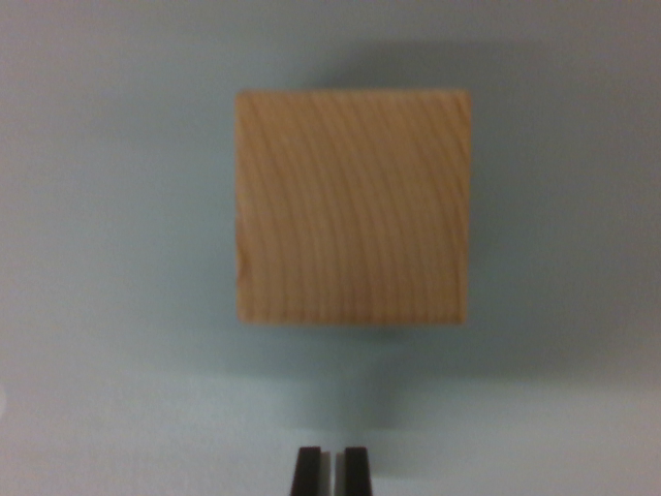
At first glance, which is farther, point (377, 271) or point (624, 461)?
point (624, 461)

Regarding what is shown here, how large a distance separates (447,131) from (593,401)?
90mm

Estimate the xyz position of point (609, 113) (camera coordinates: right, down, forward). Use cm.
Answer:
(6.9, -3.5, 15.9)

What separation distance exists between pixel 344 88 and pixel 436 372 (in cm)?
7.7

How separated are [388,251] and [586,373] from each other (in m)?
0.078

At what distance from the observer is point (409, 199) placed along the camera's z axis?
0.117 meters

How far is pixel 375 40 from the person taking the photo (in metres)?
0.158

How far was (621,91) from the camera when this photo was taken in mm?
158

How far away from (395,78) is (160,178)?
64mm

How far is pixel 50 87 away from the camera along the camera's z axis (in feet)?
0.523

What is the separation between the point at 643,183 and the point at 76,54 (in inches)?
5.73

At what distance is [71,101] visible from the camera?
16.0 centimetres

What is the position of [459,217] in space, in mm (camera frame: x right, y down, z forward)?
(23, -7, 118)

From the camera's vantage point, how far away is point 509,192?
16.1 centimetres

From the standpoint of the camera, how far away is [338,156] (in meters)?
0.117

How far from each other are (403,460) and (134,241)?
3.55 inches

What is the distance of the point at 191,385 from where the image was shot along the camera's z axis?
0.544 ft

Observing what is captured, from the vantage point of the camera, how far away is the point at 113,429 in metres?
0.167

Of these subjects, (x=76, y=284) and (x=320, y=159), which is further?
(x=76, y=284)

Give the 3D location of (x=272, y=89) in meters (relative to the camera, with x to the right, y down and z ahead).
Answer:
(-0.016, -0.042, 0.159)
